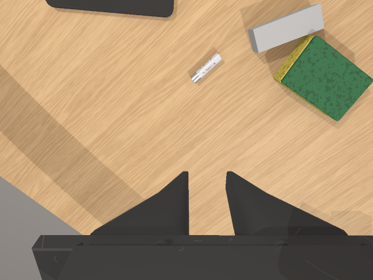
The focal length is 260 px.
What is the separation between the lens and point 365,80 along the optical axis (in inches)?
12.21

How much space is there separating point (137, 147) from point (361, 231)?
40.7 centimetres

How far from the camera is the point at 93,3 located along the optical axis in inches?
11.38

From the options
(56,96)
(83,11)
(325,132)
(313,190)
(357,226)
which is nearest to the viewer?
(83,11)

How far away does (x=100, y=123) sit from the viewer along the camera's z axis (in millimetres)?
352

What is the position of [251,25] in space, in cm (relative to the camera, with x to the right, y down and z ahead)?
(7.9, -13.8, 31.2)

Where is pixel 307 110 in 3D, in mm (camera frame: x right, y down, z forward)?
(167, -41, 357)

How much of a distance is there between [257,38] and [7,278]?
84.45 inches

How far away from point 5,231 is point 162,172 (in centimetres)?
165.0

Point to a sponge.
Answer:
[323, 77]

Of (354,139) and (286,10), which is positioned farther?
(354,139)

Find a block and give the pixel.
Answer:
(286, 28)

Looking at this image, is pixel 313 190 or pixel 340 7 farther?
pixel 313 190

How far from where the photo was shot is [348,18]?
31.4 cm

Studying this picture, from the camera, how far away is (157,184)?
1.288ft

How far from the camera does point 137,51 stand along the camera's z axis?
31.8 centimetres

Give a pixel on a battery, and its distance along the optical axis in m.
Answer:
[206, 67], 0.319 m

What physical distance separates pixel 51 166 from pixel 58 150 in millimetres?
29

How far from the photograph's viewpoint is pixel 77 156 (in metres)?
0.37

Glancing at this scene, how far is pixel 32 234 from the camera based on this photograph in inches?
61.76
